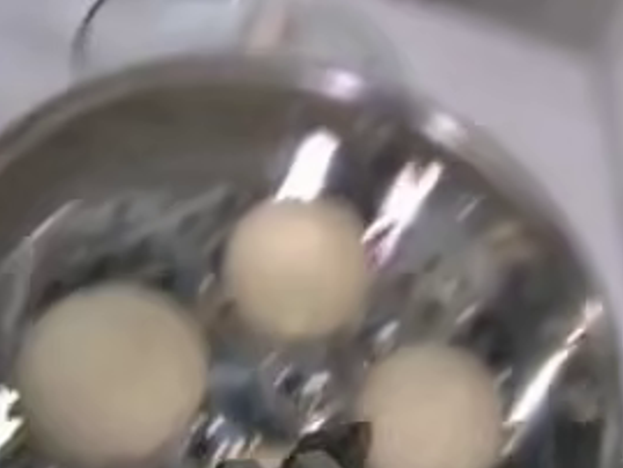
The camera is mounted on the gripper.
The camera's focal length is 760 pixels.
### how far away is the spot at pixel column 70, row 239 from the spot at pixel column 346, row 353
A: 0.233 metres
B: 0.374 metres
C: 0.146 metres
C

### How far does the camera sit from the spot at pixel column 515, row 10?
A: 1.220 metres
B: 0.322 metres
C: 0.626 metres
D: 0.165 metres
A

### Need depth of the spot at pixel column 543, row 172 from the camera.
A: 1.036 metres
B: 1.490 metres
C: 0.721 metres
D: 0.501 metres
C

